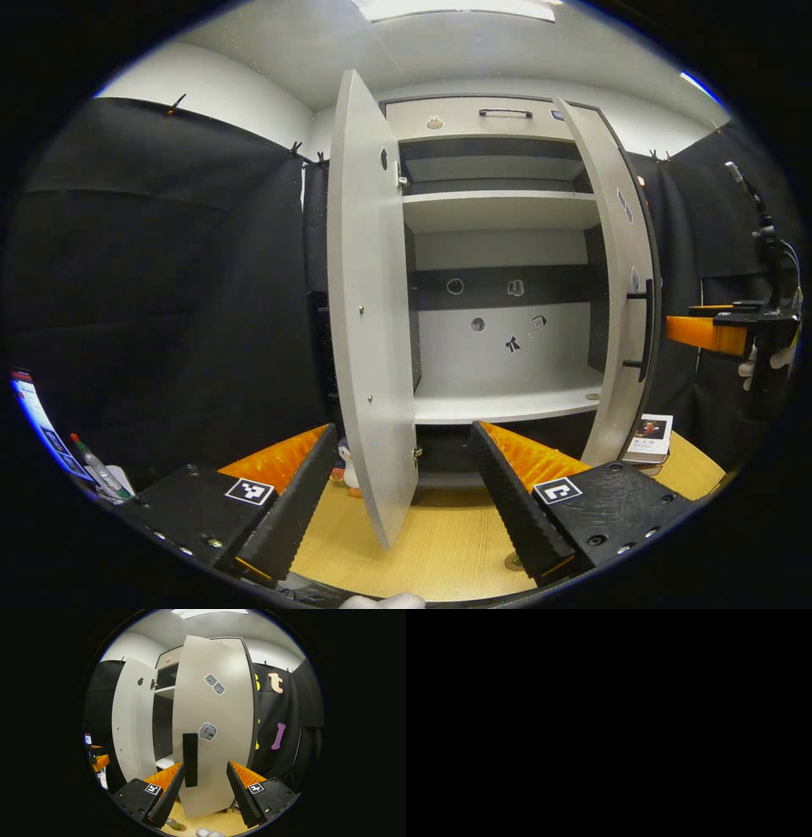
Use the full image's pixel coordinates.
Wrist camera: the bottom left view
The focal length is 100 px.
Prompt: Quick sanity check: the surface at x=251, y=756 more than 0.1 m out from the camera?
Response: Yes

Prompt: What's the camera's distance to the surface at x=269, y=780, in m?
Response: Approximately 0.068 m.

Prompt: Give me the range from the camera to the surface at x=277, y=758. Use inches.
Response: 28.8 in from the camera.

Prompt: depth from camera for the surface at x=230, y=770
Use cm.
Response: 13.0 cm from the camera.

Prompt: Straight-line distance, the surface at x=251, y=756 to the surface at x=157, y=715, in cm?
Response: Around 52.4 cm.

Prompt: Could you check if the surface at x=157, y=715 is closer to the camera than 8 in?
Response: No

